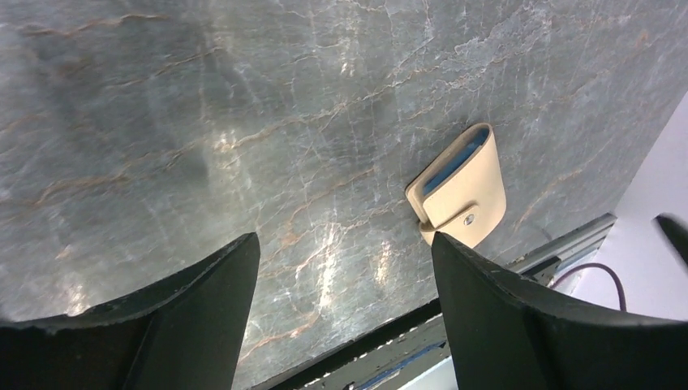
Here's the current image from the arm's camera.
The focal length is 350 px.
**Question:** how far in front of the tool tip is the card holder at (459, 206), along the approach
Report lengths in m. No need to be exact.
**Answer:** ~0.08 m.

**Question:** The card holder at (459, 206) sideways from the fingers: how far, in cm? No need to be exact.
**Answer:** Right 8 cm.

